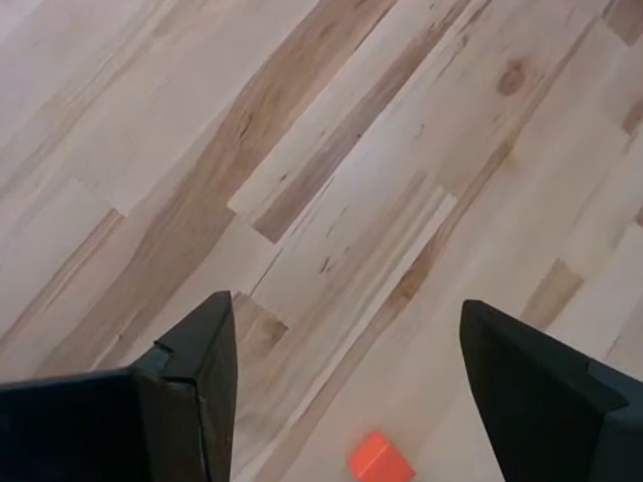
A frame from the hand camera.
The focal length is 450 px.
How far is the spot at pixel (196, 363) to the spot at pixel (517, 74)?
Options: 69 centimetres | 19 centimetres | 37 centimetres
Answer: 37 centimetres
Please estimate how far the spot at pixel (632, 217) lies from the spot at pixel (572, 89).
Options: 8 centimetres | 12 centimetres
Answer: 12 centimetres
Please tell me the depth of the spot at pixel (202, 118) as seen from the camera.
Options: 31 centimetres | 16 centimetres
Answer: 31 centimetres
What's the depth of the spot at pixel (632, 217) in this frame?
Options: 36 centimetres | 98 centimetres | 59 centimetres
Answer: 36 centimetres
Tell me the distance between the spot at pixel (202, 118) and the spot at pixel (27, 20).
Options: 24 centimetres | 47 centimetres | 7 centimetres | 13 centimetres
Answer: 13 centimetres
